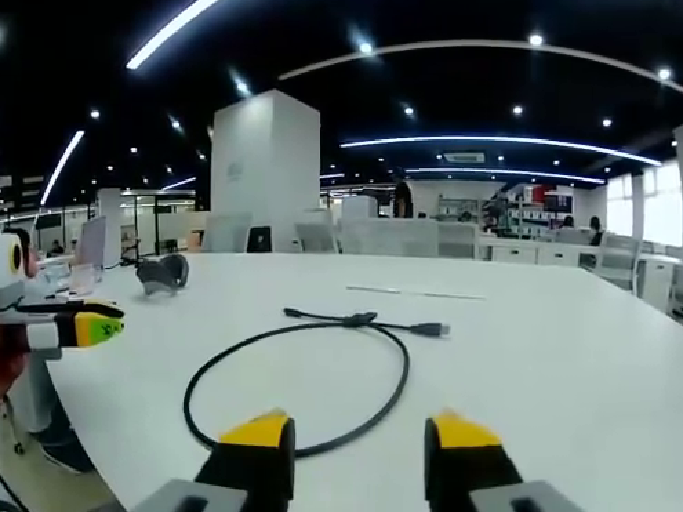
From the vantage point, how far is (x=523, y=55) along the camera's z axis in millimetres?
2267

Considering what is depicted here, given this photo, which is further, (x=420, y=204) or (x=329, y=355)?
(x=420, y=204)

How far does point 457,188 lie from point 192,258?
5.576m

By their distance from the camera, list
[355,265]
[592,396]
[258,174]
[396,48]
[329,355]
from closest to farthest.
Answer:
[592,396], [329,355], [355,265], [396,48], [258,174]

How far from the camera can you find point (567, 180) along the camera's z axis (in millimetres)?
5028

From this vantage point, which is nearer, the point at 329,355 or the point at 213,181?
the point at 329,355

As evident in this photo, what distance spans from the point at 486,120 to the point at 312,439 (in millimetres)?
5385

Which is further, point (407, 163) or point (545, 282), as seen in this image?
point (407, 163)

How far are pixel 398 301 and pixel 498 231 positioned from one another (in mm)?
5607

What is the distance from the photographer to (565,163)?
491.9 cm

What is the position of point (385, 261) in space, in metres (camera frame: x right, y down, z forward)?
(0.168, 0.021, 1.105)

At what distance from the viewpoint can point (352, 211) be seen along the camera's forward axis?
2800 mm

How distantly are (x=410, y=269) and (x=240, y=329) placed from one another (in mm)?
610

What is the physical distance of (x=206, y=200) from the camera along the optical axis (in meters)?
3.634

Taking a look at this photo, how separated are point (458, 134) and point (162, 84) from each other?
4.847 meters

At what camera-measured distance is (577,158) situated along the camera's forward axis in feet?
15.050

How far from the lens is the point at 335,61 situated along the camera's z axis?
2.624 meters

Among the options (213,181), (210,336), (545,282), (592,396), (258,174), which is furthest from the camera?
(213,181)

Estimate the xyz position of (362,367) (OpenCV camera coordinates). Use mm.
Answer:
(21, 115, 284)

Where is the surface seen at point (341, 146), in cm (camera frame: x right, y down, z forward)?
(-1.6, -221.8, 563.8)

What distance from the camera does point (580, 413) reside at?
15.3cm

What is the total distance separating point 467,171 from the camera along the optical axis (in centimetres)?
547.3

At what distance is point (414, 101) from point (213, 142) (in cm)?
299.3
